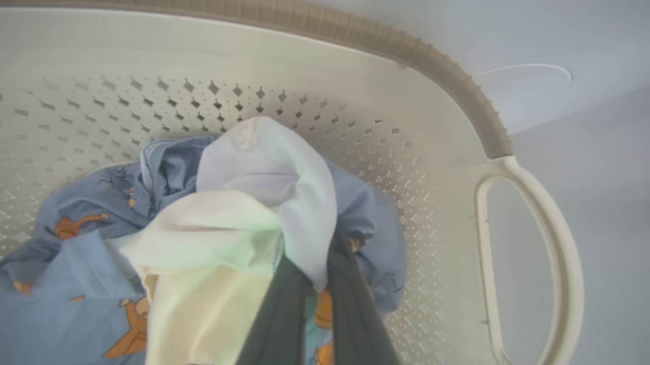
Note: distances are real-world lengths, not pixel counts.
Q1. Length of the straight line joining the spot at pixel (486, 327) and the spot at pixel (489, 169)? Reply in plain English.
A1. Just about 7.4 centimetres.

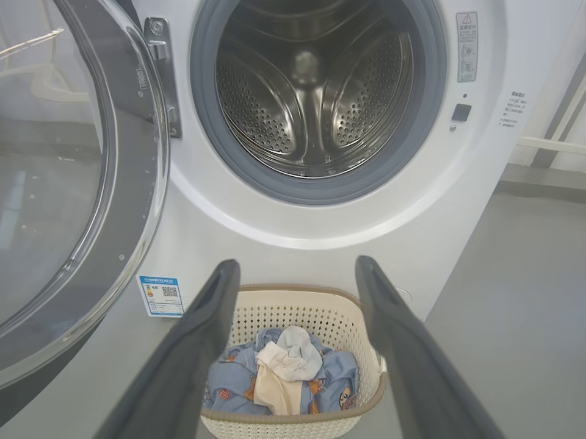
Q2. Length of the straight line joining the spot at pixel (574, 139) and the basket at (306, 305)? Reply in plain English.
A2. Just about 152.2 centimetres.

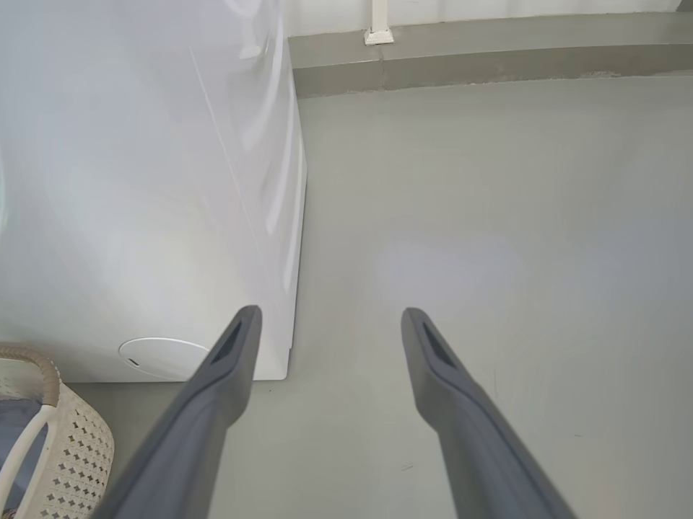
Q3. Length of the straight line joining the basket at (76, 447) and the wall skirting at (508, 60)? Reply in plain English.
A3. Just about 98.8 centimetres.

